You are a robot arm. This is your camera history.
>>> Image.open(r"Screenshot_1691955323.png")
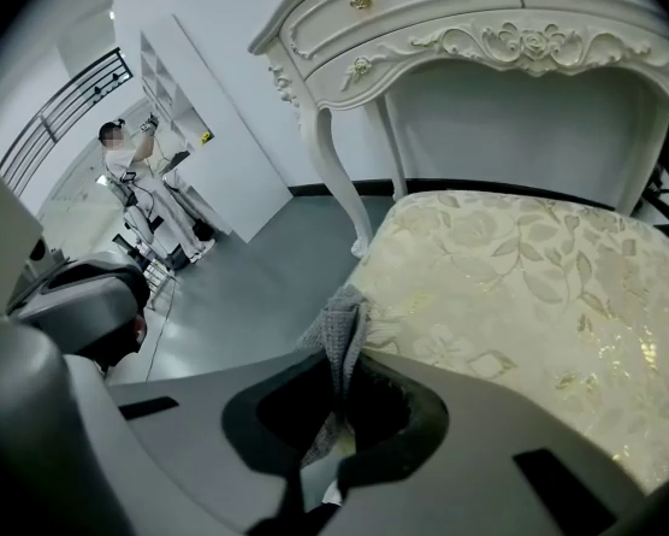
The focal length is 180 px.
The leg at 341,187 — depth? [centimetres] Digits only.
49.4
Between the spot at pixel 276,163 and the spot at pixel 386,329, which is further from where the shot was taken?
spot at pixel 276,163
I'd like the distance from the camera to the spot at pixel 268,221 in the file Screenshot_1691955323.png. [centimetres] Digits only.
143.8
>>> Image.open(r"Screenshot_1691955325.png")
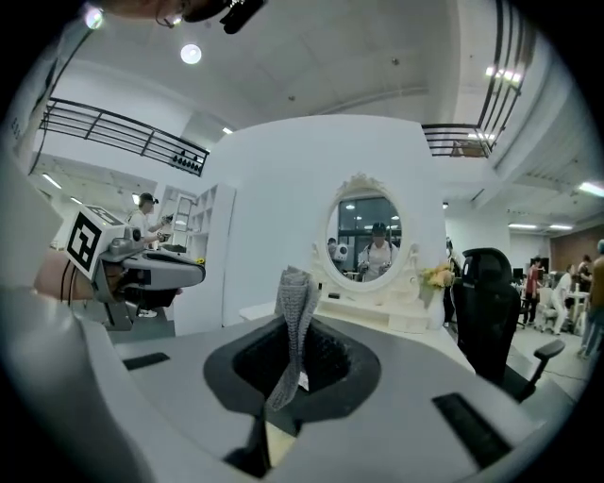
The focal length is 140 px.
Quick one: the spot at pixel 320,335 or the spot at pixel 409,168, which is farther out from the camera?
spot at pixel 409,168
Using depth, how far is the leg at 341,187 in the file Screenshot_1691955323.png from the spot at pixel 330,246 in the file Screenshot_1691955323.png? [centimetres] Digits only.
45.0
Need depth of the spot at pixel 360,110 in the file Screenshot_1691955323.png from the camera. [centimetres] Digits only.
61.6
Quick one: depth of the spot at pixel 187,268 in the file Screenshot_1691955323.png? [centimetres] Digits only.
186.7
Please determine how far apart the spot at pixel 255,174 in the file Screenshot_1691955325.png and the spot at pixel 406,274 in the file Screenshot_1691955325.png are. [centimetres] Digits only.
165.9
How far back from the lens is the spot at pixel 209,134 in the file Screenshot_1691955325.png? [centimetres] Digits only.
342.8
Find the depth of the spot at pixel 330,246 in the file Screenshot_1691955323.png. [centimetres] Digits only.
92.5
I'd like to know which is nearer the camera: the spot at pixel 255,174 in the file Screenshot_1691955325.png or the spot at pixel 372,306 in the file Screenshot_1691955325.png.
spot at pixel 372,306 in the file Screenshot_1691955325.png
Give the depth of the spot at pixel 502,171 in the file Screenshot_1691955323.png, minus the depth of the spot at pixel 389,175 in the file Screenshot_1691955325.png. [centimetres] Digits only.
-26.3
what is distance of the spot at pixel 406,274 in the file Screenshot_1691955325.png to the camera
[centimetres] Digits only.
61.1
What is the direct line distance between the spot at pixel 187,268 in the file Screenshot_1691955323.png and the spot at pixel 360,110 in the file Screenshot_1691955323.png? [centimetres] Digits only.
234.9
